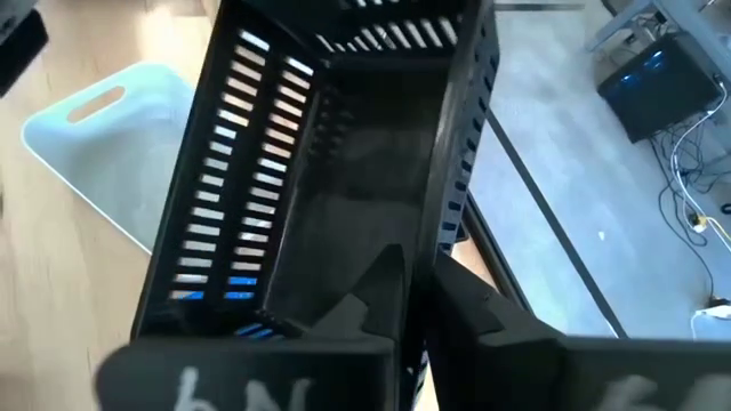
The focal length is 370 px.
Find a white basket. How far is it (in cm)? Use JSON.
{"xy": [110, 153], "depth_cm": 37.3}
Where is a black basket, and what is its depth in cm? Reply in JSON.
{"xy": [323, 167], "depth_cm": 18.7}
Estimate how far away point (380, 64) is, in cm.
18.2
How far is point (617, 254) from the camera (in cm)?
209.4
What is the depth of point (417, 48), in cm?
16.6
